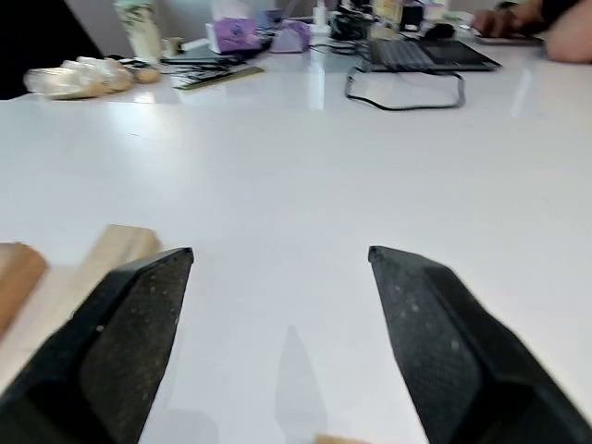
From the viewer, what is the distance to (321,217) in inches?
9.09

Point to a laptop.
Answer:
(430, 55)

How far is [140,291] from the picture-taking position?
2.75 inches

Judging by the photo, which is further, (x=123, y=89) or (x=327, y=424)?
(x=123, y=89)

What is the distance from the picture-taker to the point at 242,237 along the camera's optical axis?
21.6cm

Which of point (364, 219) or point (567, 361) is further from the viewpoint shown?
point (364, 219)

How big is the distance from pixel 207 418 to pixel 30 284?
149 millimetres

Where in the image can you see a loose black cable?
(403,92)

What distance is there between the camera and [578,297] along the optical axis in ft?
0.535

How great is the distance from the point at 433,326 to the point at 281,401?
0.092 meters

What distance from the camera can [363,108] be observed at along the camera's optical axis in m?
0.438

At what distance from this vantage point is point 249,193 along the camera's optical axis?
26.3 centimetres

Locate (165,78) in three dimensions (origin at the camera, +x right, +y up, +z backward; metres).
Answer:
(-0.286, 0.367, -0.645)

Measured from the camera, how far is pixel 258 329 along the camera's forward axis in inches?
6.10

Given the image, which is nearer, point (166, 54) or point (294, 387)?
point (294, 387)

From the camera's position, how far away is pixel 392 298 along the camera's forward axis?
84 mm

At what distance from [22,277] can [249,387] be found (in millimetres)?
159

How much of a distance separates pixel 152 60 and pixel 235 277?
0.838 meters

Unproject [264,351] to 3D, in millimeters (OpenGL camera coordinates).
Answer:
(-13, -59, -146)
